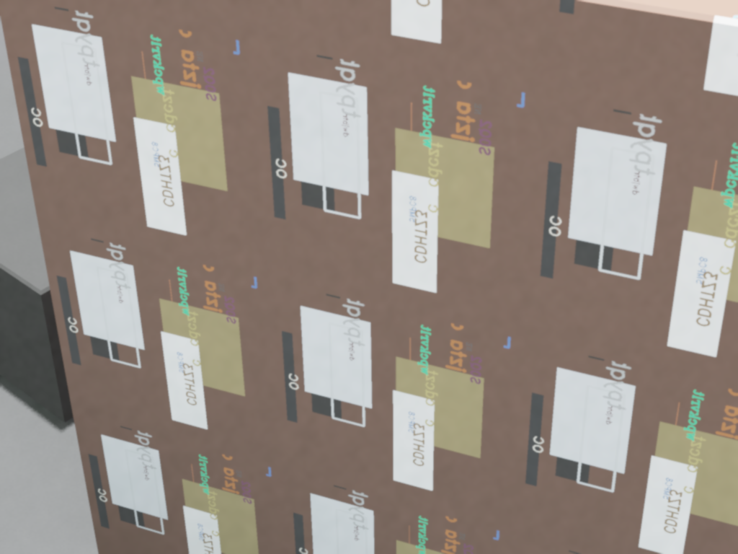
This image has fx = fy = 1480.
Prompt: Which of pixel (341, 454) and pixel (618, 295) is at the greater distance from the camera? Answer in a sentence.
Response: Comparing pixel (618, 295) and pixel (341, 454), the more distant object is pixel (341, 454).

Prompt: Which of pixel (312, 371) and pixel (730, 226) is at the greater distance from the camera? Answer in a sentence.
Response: Comparing pixel (730, 226) and pixel (312, 371), the more distant object is pixel (312, 371).

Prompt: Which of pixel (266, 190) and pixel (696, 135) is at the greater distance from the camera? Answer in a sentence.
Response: Comparing pixel (696, 135) and pixel (266, 190), the more distant object is pixel (266, 190).

